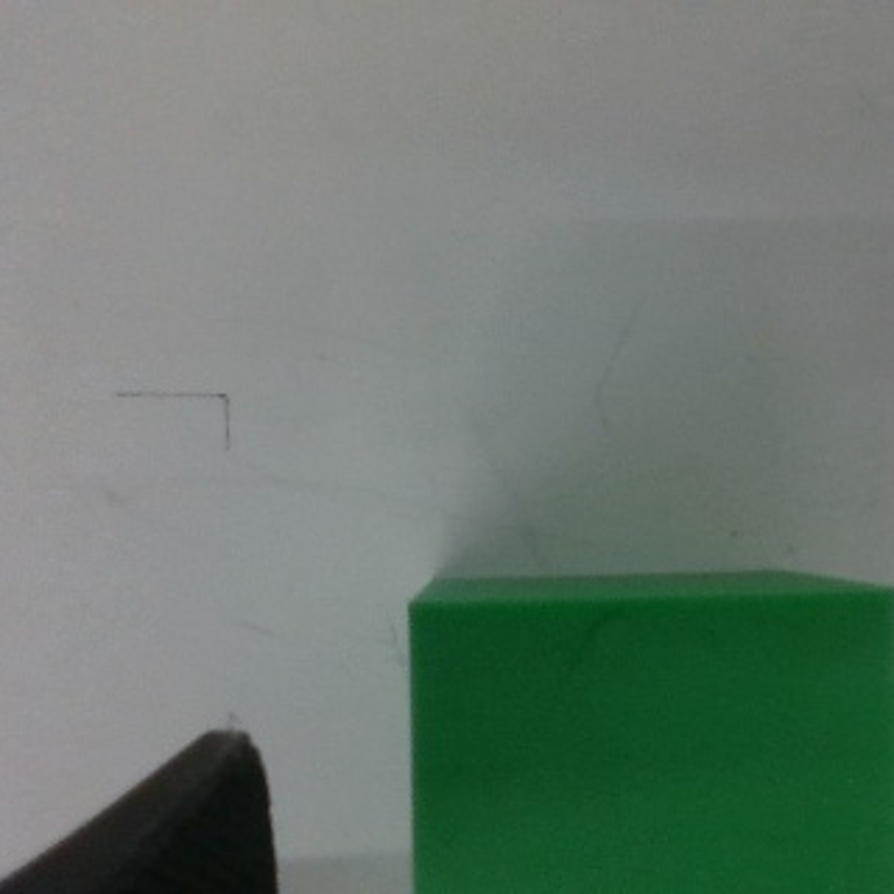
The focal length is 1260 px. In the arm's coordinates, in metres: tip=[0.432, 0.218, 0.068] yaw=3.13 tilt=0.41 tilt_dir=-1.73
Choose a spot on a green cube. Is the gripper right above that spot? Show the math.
Green cube: at (663, 783)
Going straight down, the gripper lands at: (640, 811)
Offset right in the picture: about 0.003 m
Offset up in the picture: about 0.003 m
Picture right, in the arm's axes = (cos(yaw), sin(yaw)) = (cos(3.13), sin(3.13)) = (-1.000, 0.012)
Picture up, in the arm's axes = (-sin(yaw), cos(yaw)) = (-0.012, -1.000)
Move = offset right * picture right + offset up * picture up = 0.003 * (-1.000, 0.012) + 0.003 * (-0.012, -1.000) = (-0.003, -0.003) m
Target = tip + move = (0.432, 0.218) + (-0.003, -0.003) = (0.429, 0.215) m
Distance to move = sqrt((-0.003)^2 + (-0.003)^2) = 0.004 m
Lined up (within 0.02 m)? 0.004 < 0.02, so yes
